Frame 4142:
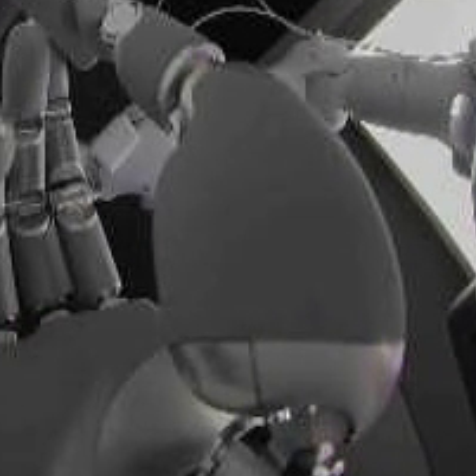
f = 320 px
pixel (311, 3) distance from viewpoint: 270 cm
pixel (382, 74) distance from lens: 42 cm
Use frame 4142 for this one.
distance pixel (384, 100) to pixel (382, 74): 3 cm
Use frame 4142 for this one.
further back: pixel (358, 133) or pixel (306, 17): pixel (306, 17)
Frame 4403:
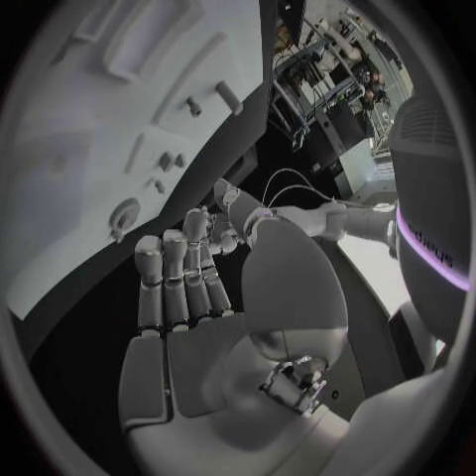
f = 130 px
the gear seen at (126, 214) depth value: 18 cm
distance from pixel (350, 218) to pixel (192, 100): 54 cm
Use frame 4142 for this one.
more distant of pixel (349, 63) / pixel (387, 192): pixel (387, 192)
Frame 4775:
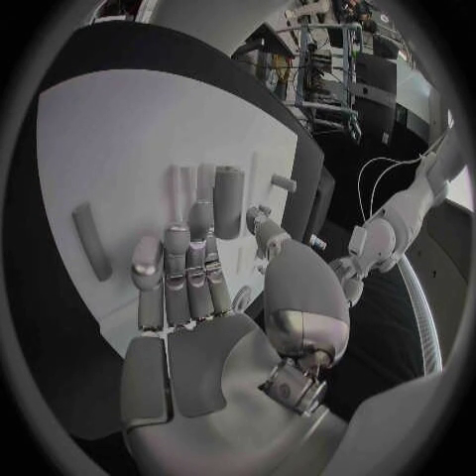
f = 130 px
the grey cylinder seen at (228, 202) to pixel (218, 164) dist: 4 cm
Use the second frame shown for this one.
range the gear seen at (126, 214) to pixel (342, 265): 239 cm
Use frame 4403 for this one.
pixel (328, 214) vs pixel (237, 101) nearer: pixel (237, 101)
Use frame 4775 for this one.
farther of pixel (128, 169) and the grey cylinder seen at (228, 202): the grey cylinder seen at (228, 202)
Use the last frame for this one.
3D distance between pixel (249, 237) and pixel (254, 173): 9 cm
